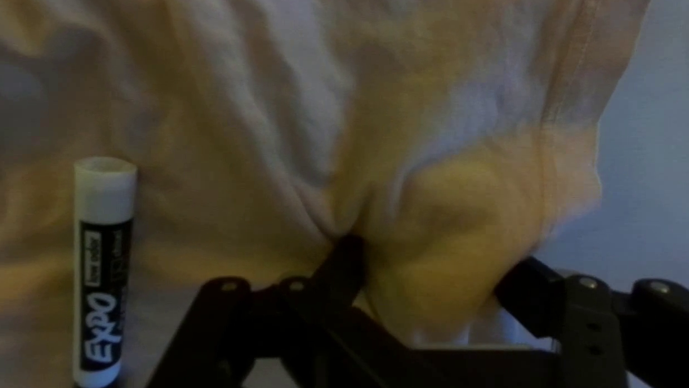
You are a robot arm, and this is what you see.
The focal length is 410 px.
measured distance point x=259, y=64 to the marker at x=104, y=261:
0.090 metres
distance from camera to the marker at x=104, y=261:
0.148 metres
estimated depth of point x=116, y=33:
0.136 metres
